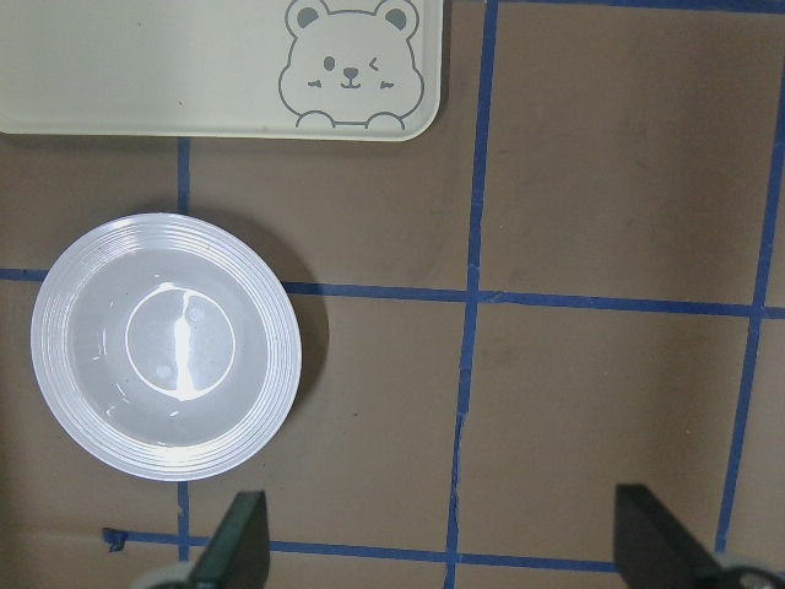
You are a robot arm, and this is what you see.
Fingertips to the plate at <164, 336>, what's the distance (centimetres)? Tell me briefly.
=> roughly 38.9 centimetres
